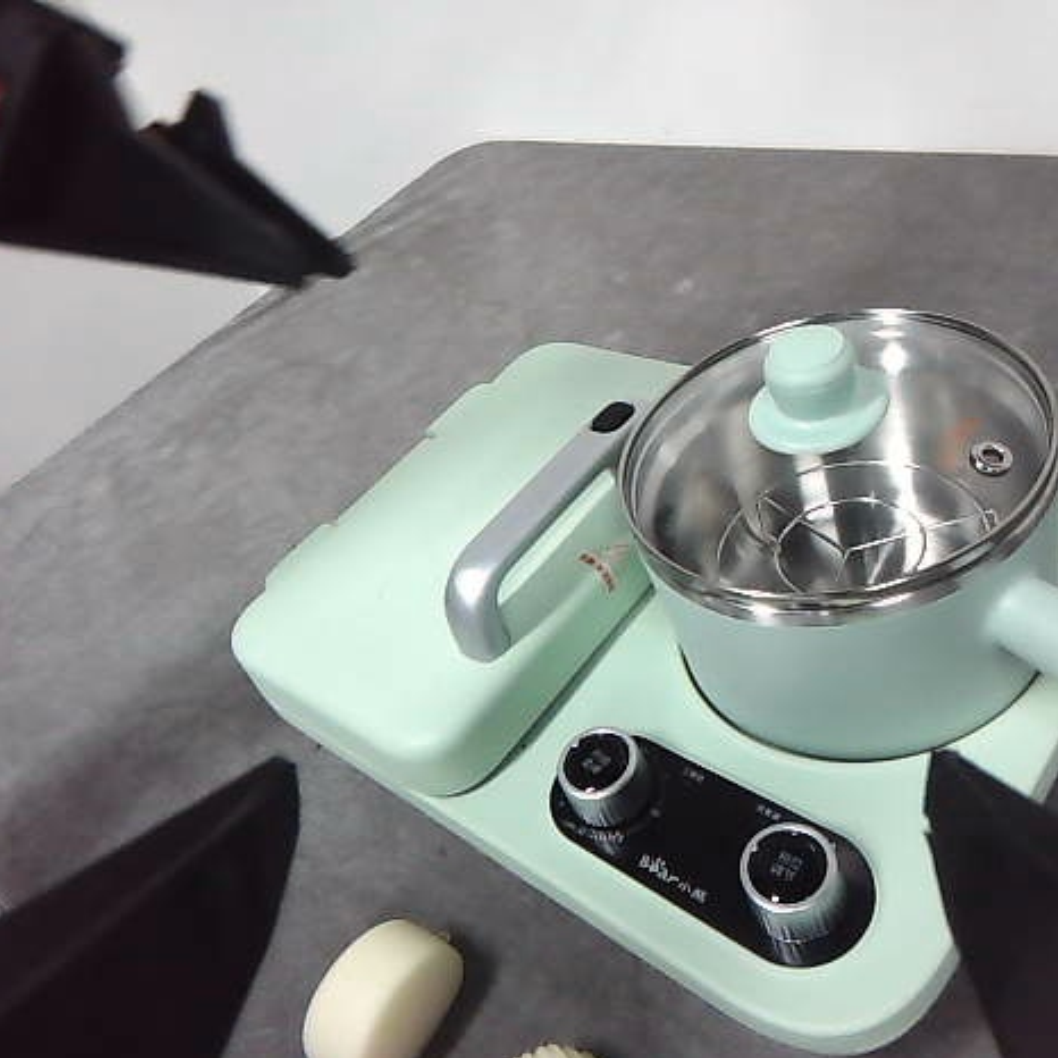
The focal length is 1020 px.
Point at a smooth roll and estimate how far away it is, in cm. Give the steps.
Pixel: (382, 1000)
Edges: (328, 971), (432, 1036)
Span in the image = √((432 − 328)² + (1036 − 971)²) = 123 px
Physical span ≈ 4.9 cm
Depth = focal length × physical span / span in the image = 1020 × 4.9 / 123 = 40.6 cm
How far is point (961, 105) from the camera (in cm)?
75.8
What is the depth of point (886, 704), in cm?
35.5
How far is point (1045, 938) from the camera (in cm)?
9.3
